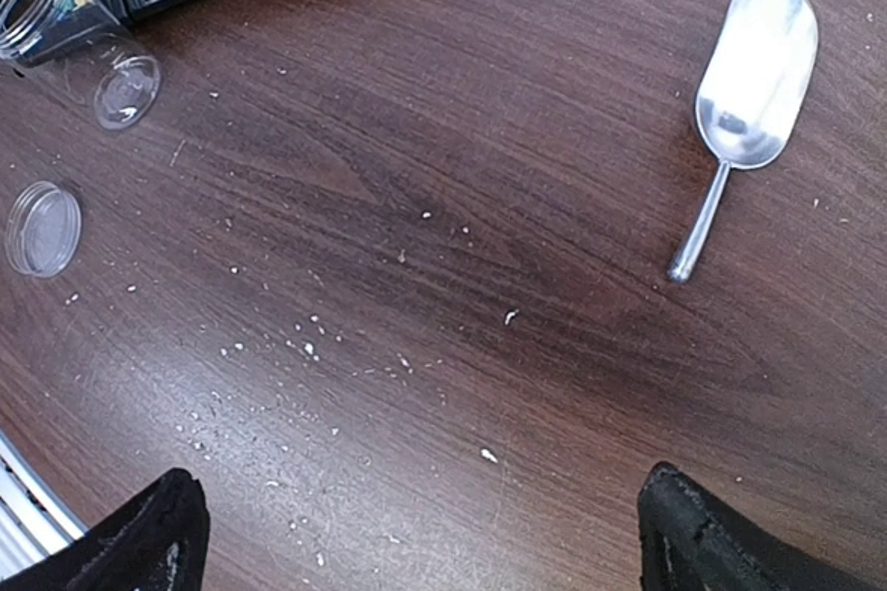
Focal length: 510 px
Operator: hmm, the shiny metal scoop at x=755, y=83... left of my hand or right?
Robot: right
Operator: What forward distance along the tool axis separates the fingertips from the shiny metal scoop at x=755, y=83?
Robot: about 6.4in
